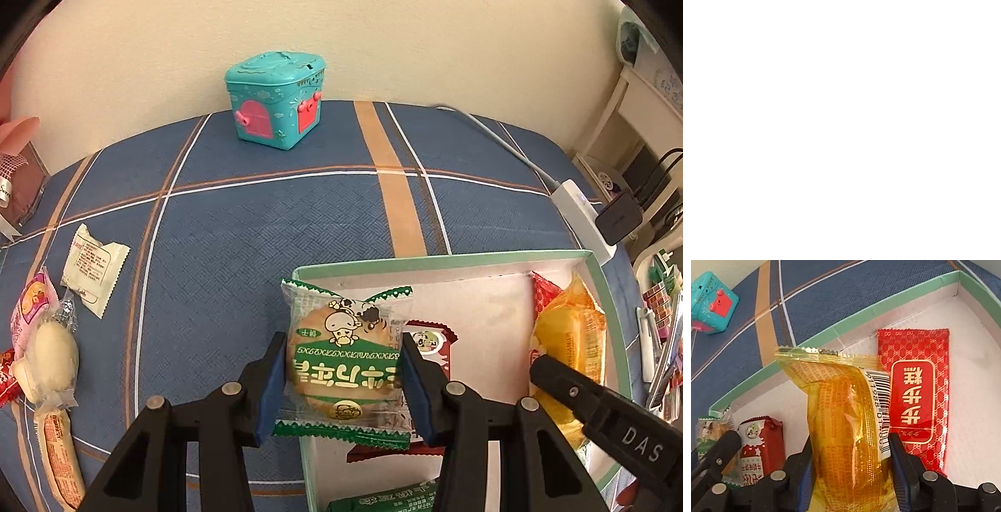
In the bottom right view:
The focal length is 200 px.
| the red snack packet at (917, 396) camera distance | 0.135 metres |
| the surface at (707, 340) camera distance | 0.301 metres |
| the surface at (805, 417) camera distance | 0.176 metres |
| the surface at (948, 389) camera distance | 0.129 metres |
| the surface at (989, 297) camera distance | 0.118 metres |
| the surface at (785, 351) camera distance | 0.096 metres |
